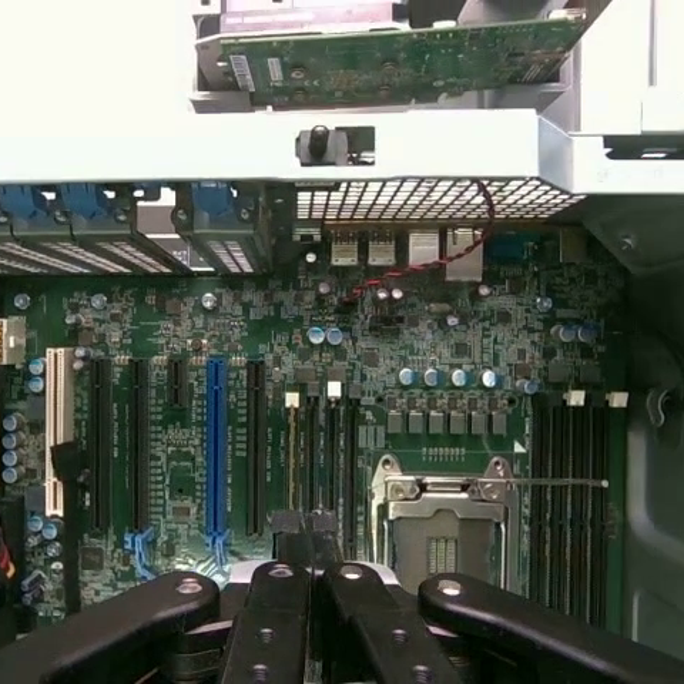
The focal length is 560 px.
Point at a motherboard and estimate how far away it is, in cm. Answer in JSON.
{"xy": [439, 406], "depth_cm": 28.6}
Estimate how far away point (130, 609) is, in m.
0.092
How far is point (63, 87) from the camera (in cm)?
31.3
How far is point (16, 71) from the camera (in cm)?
31.5
